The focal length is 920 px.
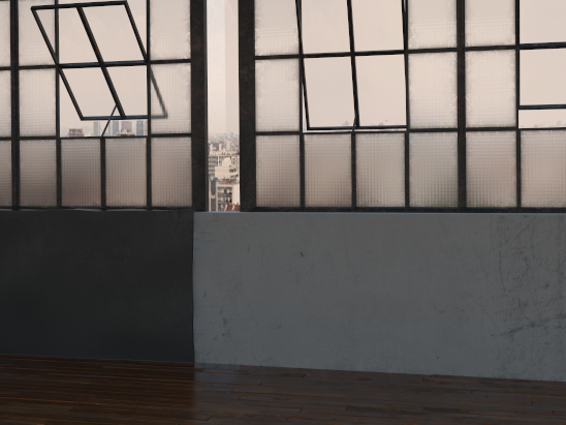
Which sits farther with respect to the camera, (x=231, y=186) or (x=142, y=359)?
(x=231, y=186)

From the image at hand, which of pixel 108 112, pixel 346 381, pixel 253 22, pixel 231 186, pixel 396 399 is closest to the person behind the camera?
pixel 396 399

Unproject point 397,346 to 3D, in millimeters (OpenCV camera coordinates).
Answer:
(634, 745, 5150)

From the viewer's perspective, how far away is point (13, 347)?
5.71m

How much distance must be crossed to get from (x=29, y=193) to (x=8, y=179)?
173 millimetres

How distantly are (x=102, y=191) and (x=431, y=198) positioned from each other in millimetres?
2019

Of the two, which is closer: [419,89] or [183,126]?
[419,89]

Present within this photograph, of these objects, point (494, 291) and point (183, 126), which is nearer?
point (494, 291)

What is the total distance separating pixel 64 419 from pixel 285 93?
2253mm

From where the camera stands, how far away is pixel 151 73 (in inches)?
220

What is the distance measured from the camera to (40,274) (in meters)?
5.64

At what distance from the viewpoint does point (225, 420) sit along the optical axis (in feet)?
13.9

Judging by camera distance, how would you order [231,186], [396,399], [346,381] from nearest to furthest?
[396,399] < [346,381] < [231,186]

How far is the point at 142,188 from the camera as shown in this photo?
563 centimetres

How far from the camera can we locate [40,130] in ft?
19.0

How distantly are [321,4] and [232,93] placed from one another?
1127 inches

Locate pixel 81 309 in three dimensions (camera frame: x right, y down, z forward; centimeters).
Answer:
(-123, 59, 560)

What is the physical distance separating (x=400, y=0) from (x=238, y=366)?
228 cm

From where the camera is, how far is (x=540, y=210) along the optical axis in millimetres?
5031

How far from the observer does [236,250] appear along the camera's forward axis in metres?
5.35

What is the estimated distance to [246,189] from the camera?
17.8 ft

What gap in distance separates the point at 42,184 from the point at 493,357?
2.94 meters

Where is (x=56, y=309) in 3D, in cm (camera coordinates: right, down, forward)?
(-139, 60, 563)
